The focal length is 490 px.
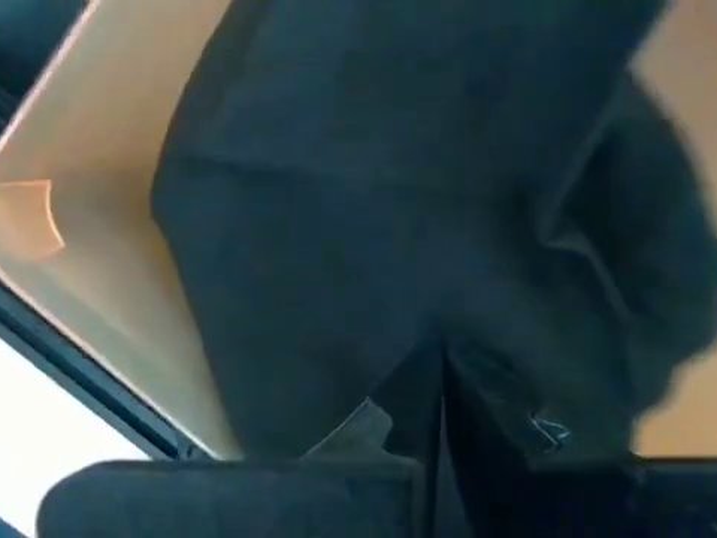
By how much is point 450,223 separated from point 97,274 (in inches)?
3.86

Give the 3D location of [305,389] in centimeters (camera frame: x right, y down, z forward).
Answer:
(-1.6, 3.6, 14.6)

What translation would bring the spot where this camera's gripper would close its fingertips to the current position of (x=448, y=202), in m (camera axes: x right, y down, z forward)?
(0.007, -0.039, 0.030)

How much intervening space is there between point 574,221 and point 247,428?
117 mm

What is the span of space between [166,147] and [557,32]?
0.378ft

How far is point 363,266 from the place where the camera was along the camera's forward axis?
0.143 metres

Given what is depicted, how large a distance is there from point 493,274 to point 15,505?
28.7 cm

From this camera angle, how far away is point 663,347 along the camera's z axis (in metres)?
0.158

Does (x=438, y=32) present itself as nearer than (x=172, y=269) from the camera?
Yes

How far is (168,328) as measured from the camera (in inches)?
5.64

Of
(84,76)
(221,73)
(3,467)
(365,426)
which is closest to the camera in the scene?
(365,426)

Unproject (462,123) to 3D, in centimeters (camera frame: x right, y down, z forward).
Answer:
(2.9, -4.0, 13.3)

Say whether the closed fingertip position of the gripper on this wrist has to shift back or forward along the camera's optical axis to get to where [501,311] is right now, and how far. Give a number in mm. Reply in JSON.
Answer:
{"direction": "forward", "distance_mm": 30}

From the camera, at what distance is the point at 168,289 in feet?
0.487

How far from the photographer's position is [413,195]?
139 millimetres

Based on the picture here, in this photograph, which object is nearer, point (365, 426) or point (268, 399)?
point (365, 426)

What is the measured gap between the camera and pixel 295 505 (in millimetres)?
35

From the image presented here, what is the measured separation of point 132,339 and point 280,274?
4.3cm

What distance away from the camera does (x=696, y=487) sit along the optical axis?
0.033 meters

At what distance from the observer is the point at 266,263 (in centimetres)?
14.7

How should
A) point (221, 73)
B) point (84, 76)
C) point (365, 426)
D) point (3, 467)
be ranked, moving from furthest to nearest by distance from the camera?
point (3, 467), point (221, 73), point (84, 76), point (365, 426)

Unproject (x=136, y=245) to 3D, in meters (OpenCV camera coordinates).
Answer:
(-0.065, -0.007, 0.148)

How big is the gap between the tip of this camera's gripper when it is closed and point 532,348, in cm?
4.4

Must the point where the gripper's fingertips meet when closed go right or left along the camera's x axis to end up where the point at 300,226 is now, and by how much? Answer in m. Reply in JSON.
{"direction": "left", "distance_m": 0.036}

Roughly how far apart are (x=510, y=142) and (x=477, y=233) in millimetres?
27

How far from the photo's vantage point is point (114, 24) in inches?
4.19

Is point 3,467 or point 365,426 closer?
point 365,426
